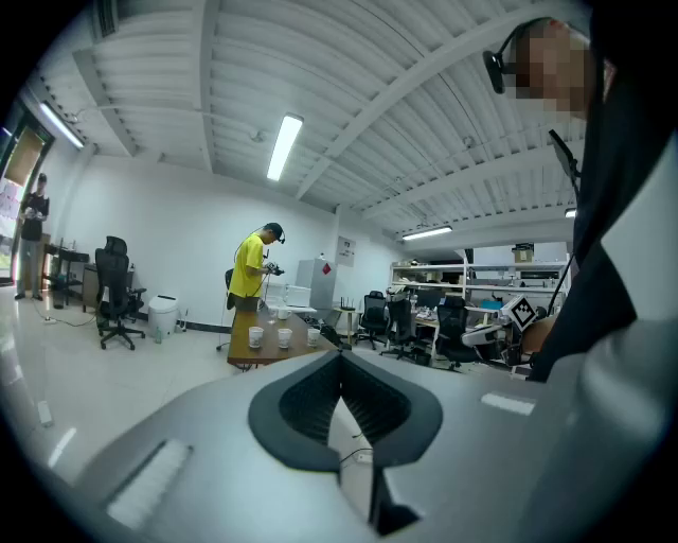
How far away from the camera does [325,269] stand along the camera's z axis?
2695 millimetres

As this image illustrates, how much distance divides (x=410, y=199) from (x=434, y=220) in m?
1.268

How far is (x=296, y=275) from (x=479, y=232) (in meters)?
4.207

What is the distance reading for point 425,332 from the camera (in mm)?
2455

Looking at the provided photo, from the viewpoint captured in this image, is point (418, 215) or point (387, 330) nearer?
point (387, 330)

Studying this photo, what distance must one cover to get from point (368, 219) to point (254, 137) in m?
2.705

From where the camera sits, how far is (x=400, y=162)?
1.928 m

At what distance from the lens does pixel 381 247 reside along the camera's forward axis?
418.7 cm

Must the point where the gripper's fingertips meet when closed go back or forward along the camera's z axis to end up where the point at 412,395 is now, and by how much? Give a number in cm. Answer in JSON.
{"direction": "back", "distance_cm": 5.0}

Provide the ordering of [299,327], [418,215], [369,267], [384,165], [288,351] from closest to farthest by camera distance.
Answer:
[288,351] < [299,327] < [384,165] < [418,215] < [369,267]

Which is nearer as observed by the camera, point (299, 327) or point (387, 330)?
point (299, 327)

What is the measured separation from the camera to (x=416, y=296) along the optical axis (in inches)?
121.70

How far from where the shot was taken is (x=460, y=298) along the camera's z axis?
1967 millimetres

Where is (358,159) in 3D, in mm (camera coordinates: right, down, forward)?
(307, -1602, 2037)

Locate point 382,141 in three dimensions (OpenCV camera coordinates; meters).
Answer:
(0.566, -1.601, 1.634)

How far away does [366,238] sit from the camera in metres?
3.696

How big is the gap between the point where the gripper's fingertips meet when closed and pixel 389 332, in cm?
266.7

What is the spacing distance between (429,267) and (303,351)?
3.622m

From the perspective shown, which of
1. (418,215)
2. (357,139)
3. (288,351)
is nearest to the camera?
(288,351)

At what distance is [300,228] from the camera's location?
121.02 inches

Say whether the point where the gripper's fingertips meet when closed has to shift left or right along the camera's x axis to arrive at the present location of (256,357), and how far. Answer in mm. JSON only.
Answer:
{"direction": "left", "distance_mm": 366}

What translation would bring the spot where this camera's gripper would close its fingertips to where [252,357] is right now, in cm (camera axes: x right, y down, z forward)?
(-38.2, 33.5, 49.8)

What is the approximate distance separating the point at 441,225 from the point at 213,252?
4.835 m

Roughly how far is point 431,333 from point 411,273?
6.487 ft

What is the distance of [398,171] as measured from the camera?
2.109 meters

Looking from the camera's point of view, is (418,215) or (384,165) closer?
(384,165)

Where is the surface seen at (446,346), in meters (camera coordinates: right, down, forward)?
(1.406, 0.983, 1.714)
